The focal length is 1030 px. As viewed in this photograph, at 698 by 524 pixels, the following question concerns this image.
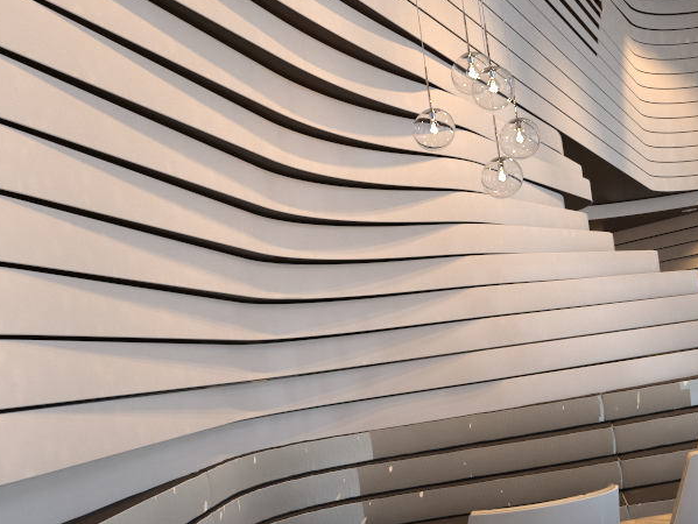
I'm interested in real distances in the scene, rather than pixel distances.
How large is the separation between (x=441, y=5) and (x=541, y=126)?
2.07 m

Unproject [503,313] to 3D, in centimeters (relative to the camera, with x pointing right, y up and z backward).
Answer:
(89, -30, -593)

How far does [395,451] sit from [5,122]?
341 centimetres

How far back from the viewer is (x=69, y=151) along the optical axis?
117 inches

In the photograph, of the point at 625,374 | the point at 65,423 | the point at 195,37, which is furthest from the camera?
the point at 625,374

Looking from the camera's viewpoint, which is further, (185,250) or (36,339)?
(185,250)

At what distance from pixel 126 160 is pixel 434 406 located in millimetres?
2920

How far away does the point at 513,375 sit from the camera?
587cm

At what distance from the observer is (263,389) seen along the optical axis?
16.7 feet

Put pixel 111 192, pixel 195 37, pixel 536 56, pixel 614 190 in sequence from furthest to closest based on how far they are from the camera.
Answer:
pixel 614 190 > pixel 536 56 > pixel 195 37 > pixel 111 192

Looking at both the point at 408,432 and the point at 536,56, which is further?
the point at 536,56

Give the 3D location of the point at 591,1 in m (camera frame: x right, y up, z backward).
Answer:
(2.37, 2.52, -10.52)

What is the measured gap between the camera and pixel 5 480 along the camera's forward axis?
240 centimetres

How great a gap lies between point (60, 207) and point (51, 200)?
0.13 m

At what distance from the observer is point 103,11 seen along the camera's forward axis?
317 centimetres

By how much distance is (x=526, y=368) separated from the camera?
19.4ft

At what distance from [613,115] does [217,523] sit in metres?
7.57

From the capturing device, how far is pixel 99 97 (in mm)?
3211

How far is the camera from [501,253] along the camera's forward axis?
6086mm

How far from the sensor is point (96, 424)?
3.01m

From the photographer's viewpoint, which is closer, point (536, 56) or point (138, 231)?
point (138, 231)

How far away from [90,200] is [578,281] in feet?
13.2

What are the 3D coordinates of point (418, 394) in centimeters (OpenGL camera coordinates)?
(39, -73, -567)
